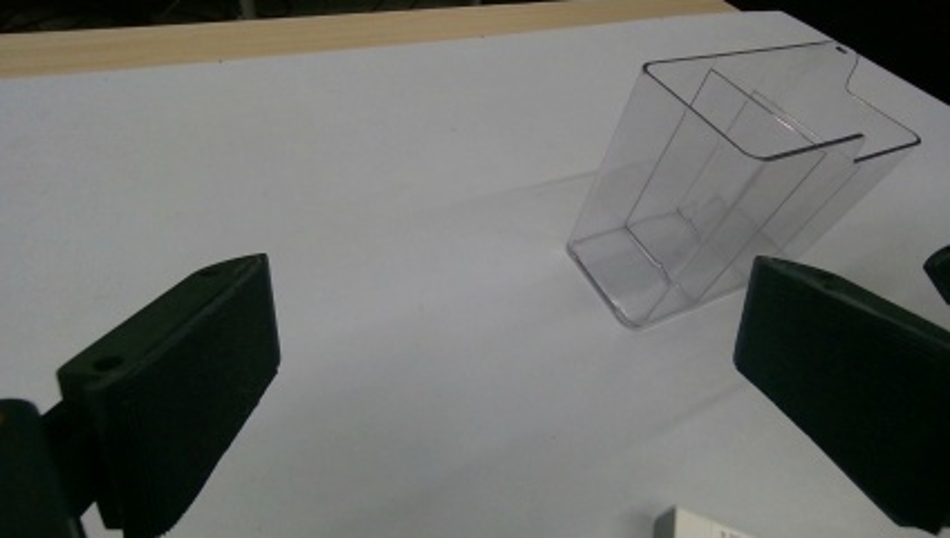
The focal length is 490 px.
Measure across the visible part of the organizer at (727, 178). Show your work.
Physical span ≈ 16.3 cm
Edges: (583, 270), (854, 56)
Apparent span = √((854 − 583)² + (270 − 56)²) = 345 px
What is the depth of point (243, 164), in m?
0.26
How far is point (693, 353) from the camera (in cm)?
23.0
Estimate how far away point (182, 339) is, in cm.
6.4
